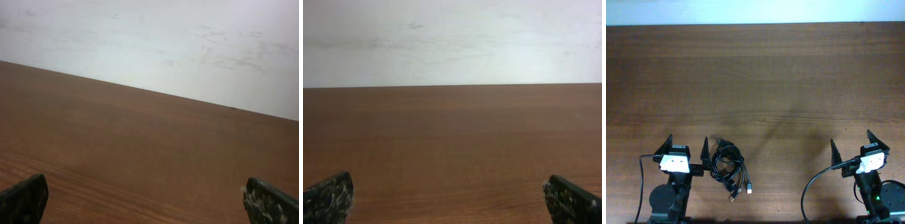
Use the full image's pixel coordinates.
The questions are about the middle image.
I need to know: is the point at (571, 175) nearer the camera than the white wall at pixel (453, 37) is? Yes
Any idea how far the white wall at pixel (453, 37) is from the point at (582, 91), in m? About 0.414 m, straight-line.
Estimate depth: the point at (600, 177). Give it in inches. Approximately 12.5 in.
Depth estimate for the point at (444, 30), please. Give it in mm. Maybe 551 mm.
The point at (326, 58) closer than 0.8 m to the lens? Yes
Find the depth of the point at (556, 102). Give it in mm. Somewhere near 535 mm.
